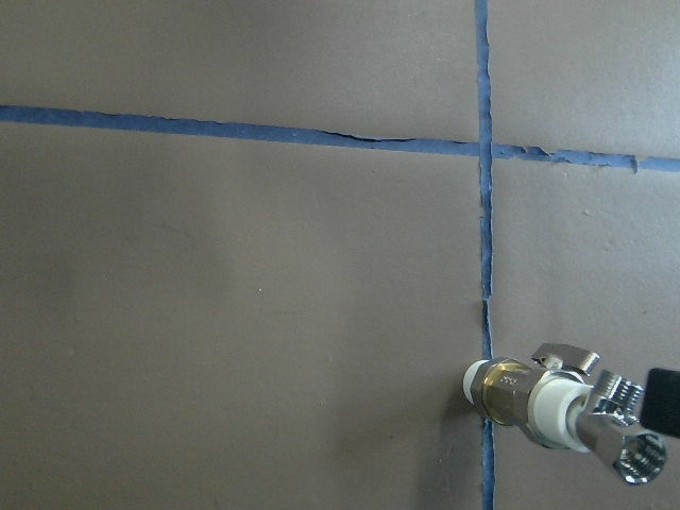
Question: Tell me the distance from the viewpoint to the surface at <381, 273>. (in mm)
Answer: 327 mm

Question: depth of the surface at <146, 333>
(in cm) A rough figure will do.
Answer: 29 cm

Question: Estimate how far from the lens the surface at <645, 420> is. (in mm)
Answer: 202 mm

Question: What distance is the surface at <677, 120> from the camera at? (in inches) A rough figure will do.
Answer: 15 in

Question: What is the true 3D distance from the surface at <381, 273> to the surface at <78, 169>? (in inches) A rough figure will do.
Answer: 8 in

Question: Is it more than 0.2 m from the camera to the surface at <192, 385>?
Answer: yes

